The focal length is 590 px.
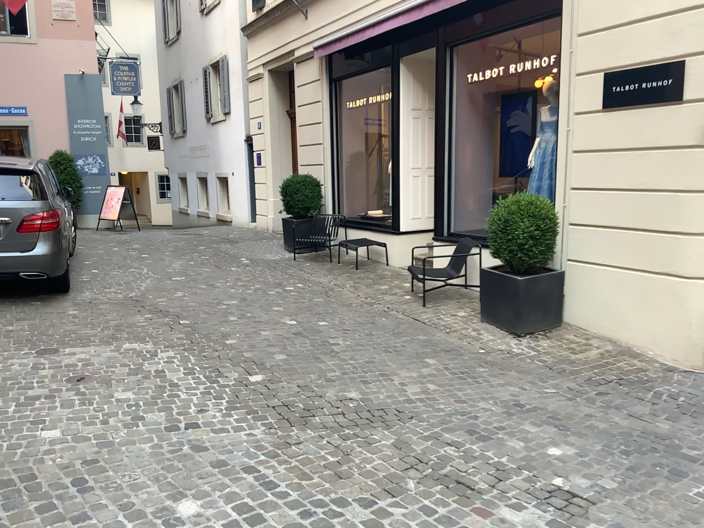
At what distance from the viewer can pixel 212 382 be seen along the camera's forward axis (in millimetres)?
4266

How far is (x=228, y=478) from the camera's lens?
2895 mm

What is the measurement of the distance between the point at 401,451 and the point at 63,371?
102 inches

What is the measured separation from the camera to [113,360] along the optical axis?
4.62 m

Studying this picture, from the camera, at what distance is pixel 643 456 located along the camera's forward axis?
3527 millimetres

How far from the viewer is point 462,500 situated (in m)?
2.85

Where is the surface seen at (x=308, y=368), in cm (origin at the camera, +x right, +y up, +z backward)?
(-31, -84, -473)

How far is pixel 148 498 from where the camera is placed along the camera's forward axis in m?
2.68

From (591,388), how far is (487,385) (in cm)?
91

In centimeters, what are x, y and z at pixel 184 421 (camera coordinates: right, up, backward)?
(-98, -95, -356)

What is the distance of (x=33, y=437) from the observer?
10.5 feet

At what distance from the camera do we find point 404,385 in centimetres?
451

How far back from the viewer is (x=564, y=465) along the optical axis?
3.33m

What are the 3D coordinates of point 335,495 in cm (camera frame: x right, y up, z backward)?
(-5, -110, -280)
